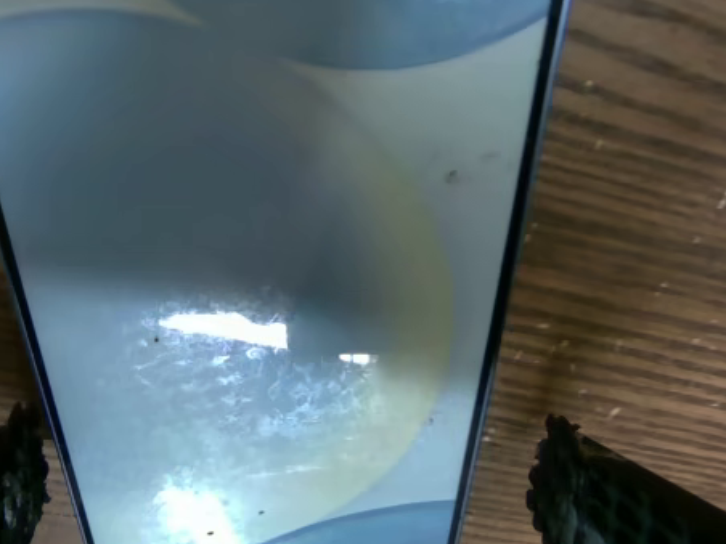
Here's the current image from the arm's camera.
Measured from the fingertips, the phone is 5.6 cm away.
